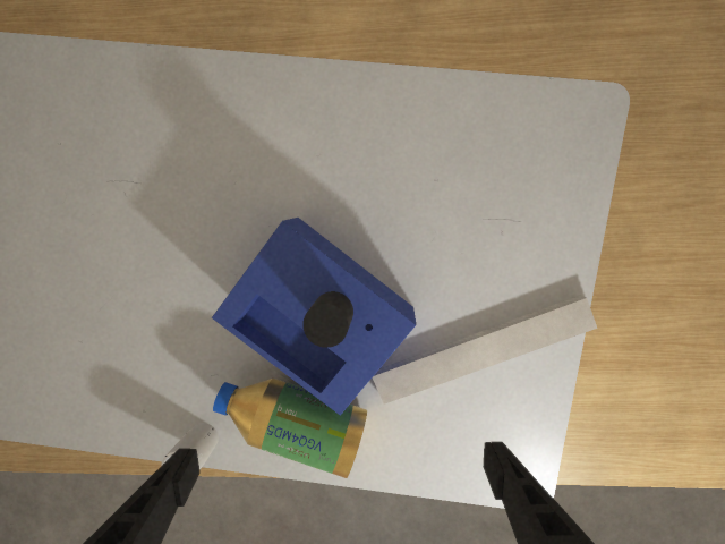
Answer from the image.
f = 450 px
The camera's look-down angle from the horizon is 79 degrees.
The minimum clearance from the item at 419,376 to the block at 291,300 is 0.010 m.
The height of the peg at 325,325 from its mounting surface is 0.044 m.
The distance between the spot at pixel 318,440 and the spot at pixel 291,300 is 0.134 m.
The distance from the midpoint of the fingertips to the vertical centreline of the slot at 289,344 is 0.084 m.
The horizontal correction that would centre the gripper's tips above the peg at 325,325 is 0.035 m.
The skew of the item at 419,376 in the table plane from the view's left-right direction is 23 degrees.
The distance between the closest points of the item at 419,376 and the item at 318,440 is 0.018 m.
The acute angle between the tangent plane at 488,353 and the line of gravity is 90 degrees.
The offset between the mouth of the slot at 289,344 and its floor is 0.027 m.
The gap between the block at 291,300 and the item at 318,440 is 0.005 m.
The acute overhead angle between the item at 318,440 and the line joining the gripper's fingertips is 19 degrees.
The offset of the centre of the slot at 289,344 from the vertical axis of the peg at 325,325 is 0.051 m.
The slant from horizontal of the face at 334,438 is 28 degrees.
